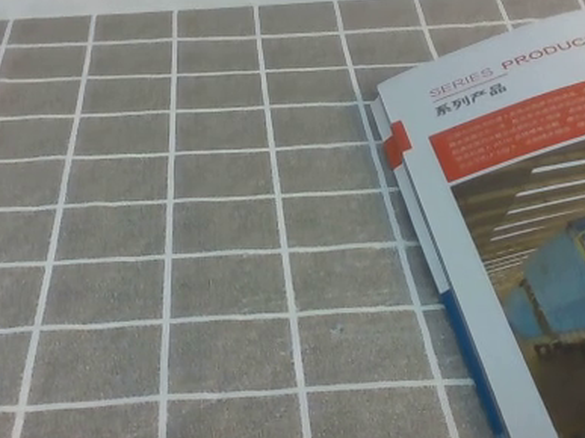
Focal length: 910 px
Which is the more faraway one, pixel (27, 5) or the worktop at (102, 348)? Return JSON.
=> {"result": "pixel (27, 5)"}
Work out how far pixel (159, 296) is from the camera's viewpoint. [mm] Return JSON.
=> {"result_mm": 370}
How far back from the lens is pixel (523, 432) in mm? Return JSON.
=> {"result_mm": 304}
